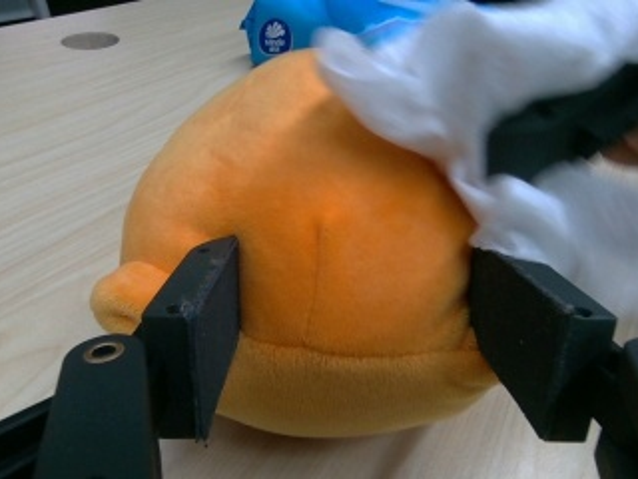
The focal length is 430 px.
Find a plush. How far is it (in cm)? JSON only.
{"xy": [359, 364], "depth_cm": 8.9}
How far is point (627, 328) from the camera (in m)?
0.189
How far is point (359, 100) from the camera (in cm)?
7.9
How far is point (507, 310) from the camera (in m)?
0.082
